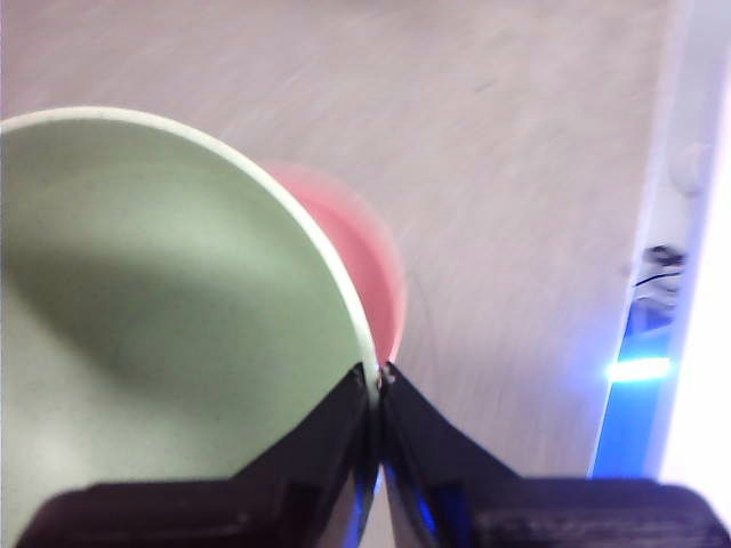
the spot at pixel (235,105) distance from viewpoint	38.0 cm.
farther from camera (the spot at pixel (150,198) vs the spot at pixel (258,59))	The spot at pixel (258,59).
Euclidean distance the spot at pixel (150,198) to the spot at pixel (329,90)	26.6 cm.
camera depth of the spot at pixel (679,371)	34.5 cm.
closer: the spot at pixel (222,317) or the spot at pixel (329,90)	The spot at pixel (222,317).
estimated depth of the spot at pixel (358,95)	38.0 cm.
